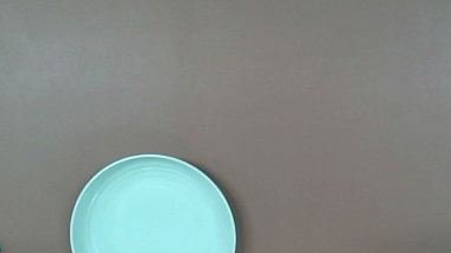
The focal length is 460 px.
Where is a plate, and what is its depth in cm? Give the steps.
Pixel: (153, 232)
Edge pixels: (70, 236), (235, 236)
Apparent size = 235 - 70 = 165 px
Physical size: about 19.8 cm
Depth = focal length * physical size / apparent size = 460 * 19.8 / 165 = 55.2 cm
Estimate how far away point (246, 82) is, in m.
0.543
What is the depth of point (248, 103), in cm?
54.6
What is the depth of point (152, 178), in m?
0.555
